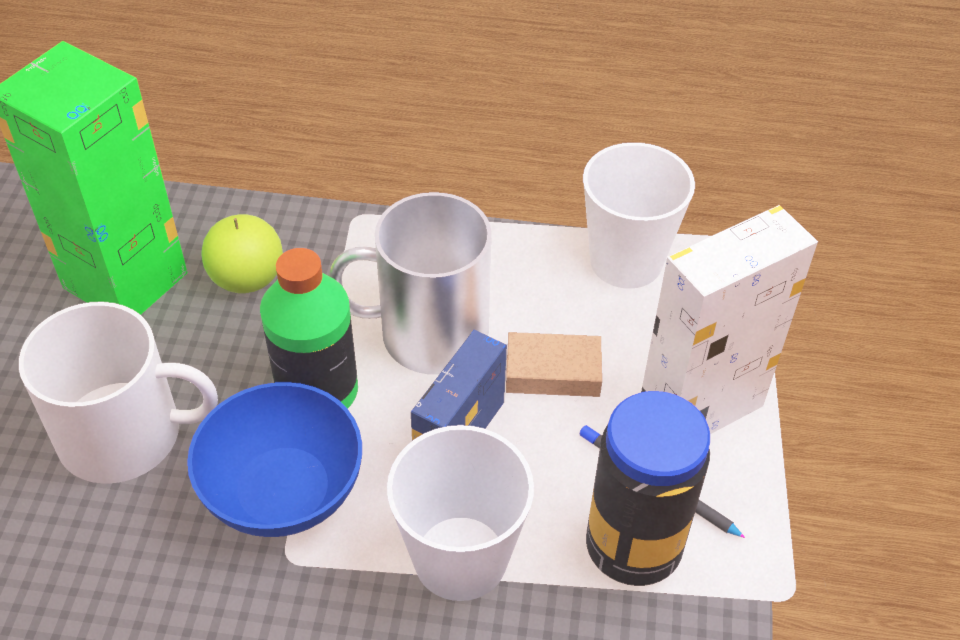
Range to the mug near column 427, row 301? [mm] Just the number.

857

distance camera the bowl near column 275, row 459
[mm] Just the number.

868

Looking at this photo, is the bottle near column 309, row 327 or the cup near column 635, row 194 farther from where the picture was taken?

cup

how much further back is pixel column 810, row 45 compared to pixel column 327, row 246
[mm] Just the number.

1291

